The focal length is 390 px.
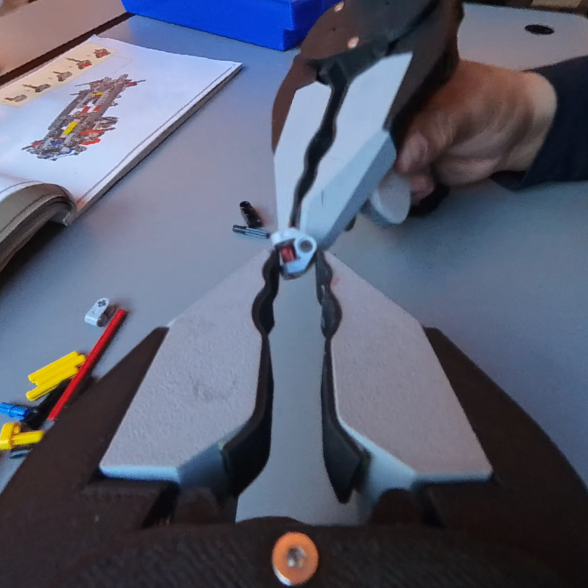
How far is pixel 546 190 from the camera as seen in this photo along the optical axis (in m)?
0.281

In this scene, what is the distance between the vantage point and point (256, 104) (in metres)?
0.367

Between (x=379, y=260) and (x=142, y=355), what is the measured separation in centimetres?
18.0

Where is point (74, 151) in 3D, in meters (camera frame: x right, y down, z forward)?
(-0.175, -0.114, 0.309)

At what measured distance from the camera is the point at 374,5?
183 mm

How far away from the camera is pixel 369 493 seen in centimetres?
7.3

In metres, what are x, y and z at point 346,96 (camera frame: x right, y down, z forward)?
(0.023, -0.087, 0.168)

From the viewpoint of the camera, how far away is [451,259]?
24.0 cm

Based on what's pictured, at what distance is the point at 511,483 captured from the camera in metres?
0.062

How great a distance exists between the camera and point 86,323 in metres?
0.214

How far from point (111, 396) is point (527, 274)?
238mm

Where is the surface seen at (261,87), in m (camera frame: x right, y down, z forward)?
(-0.032, -0.209, 0.388)

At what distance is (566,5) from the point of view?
21.72 inches

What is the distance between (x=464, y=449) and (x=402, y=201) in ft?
0.477

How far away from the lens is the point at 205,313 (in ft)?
0.326
